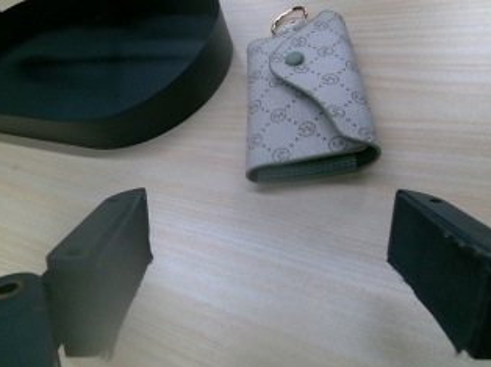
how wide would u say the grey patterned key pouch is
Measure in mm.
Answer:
59
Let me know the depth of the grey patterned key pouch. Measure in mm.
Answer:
163
